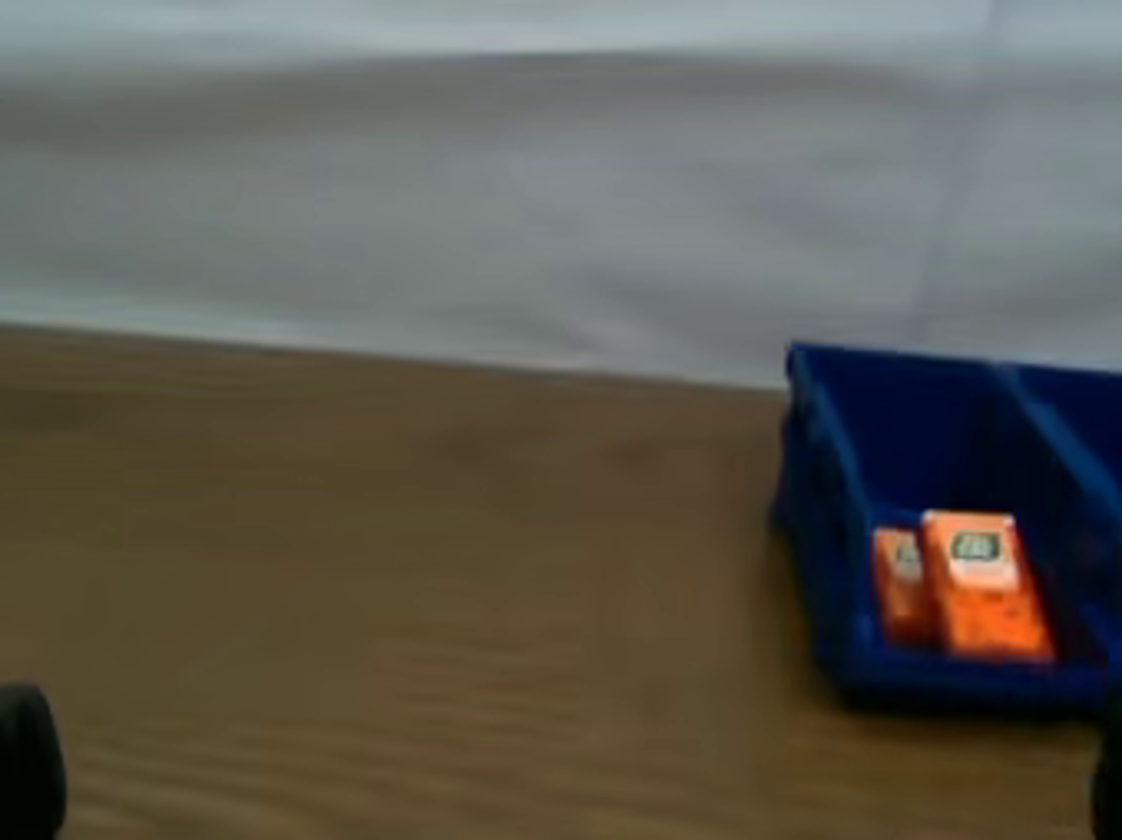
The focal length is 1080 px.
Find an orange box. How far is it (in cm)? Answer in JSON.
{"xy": [994, 626], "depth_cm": 38.5}
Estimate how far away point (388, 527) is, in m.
0.470
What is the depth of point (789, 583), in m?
0.462
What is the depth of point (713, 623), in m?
0.430
